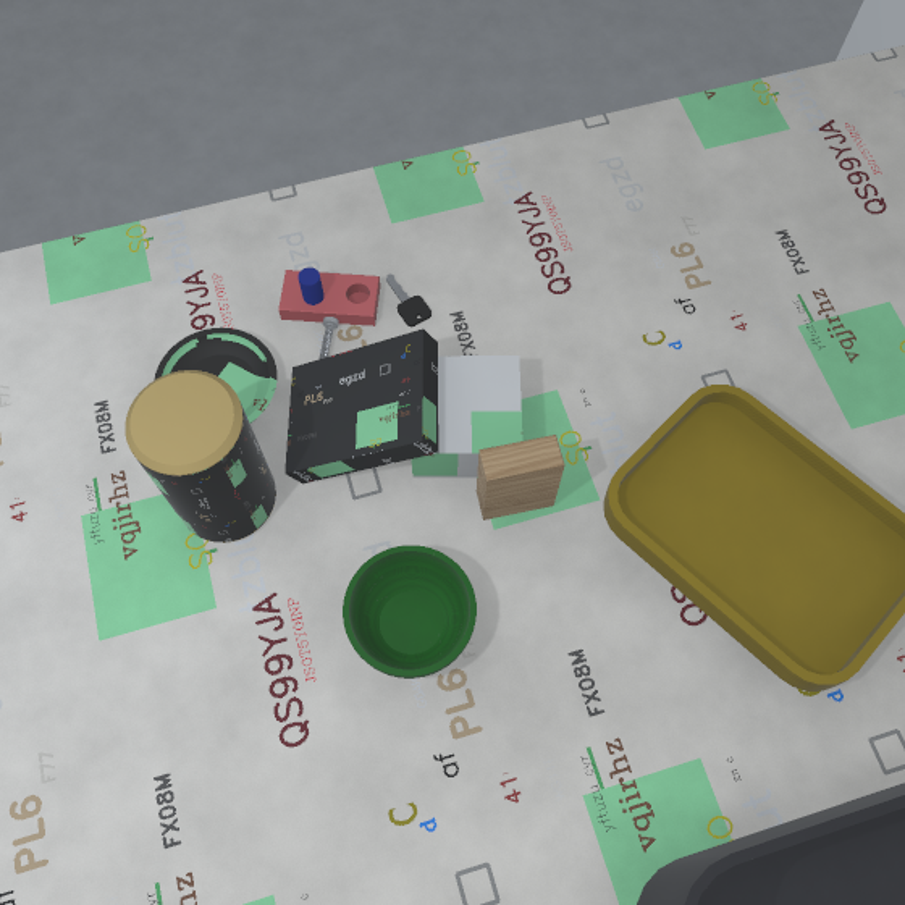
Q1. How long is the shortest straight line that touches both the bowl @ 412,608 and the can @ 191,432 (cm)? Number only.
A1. 7.9

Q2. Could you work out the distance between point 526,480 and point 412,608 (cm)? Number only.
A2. 11.1

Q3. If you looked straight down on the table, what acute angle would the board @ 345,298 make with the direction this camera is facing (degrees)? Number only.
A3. 86

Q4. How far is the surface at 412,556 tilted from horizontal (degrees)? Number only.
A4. 76

